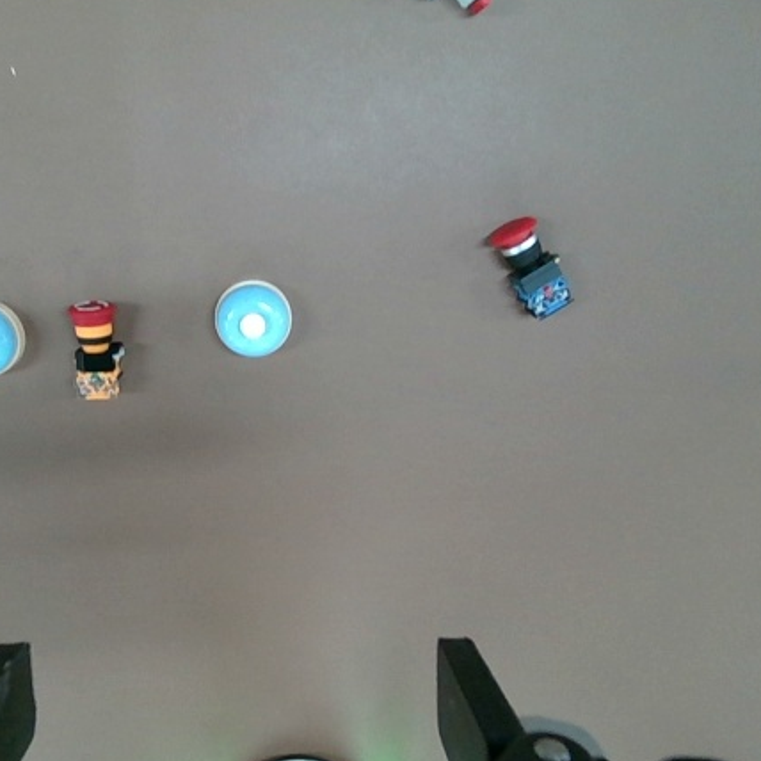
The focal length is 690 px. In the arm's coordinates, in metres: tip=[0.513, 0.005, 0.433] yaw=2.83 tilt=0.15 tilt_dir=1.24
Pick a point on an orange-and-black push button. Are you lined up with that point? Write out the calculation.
Orange-and-black push button: at (95, 347)
Going straight down, the gripper lands at: (262, 343)
Error right in the image ~ -0.135 m
Error up in the image ~ -0.004 m
Image right, in the arm's axes = (cos(yaw), sin(yaw)) = (cos(2.83), sin(2.83)) = (-0.952, 0.307)
Image up, in the arm's axes = (-sin(yaw), cos(yaw)) = (-0.307, -0.952)
Move = error right * image right + error up * image up = -0.135 * (-0.952, 0.307) + (-0.004) * (-0.307, -0.952) = (0.130, -0.038) m
New position = tip + move = (0.513, 0.005) + (0.130, -0.038) = (0.643, -0.033) m
Length of the move = sqrt(0.130**2 + (-0.038)**2) = 0.135 m
Lined up (within 0.02 m)? 0.135 >= 0.02, so no
